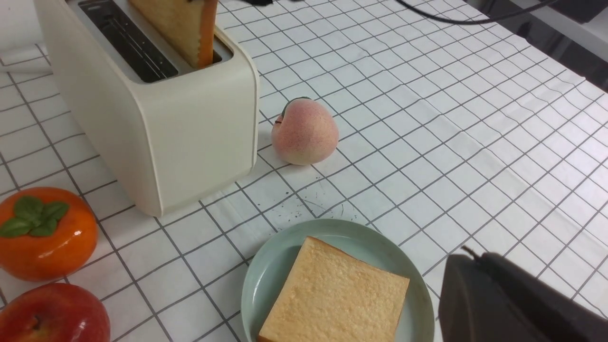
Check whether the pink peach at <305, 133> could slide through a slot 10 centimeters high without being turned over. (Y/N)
Y
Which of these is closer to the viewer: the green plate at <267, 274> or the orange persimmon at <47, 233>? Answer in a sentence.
The orange persimmon is nearer the lens.
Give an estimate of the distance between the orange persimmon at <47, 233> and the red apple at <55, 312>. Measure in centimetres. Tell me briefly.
About 8.0 centimeters apart.
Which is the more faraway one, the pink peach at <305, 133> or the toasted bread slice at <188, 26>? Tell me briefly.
The pink peach, I'd say.
